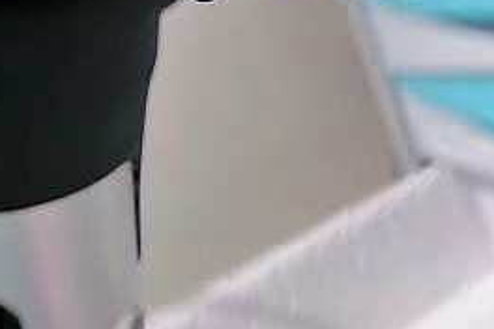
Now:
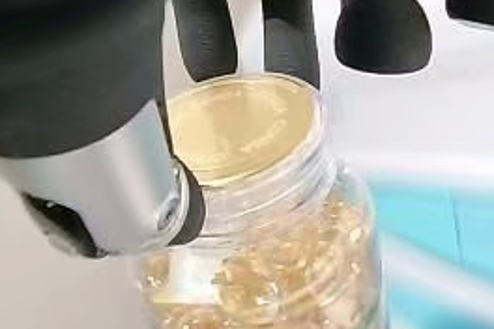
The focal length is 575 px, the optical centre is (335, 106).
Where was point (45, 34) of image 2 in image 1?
on the gripper
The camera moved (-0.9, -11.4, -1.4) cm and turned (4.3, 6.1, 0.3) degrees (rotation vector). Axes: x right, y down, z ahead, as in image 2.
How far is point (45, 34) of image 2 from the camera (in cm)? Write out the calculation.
Match in image 1: it moves with the camera, so can't triangulate
Depth ≈ 5.2 cm
